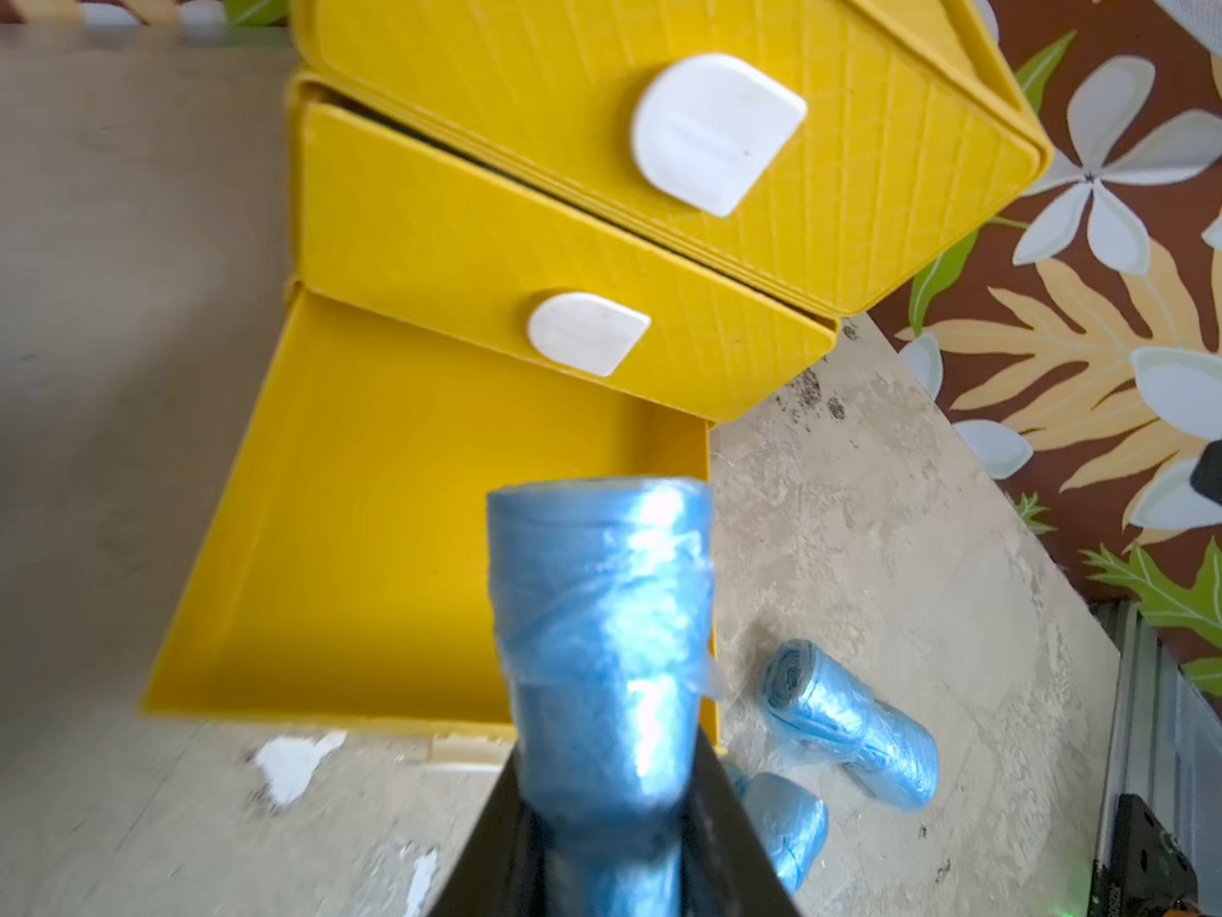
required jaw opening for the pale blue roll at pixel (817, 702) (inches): 1.5
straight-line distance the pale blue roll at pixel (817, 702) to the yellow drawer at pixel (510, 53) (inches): 11.3
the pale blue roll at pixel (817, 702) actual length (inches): 4.2
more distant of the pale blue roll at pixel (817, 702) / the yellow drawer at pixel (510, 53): pale blue roll
